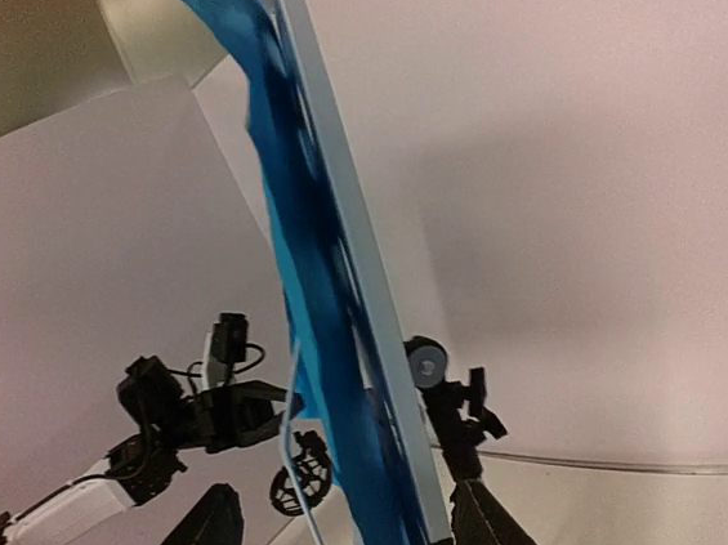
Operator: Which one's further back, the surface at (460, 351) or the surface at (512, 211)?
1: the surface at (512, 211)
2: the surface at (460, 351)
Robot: 2
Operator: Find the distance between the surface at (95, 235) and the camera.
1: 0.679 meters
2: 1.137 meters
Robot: 1
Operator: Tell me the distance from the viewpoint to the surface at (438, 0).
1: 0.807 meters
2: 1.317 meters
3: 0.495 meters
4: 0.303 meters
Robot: 3
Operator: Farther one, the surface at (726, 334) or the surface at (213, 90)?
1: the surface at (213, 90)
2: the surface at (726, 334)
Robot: 1
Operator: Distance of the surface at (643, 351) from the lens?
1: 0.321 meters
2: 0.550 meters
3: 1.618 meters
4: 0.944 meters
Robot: 2
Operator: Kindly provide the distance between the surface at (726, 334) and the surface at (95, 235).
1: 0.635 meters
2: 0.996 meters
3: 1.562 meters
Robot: 2
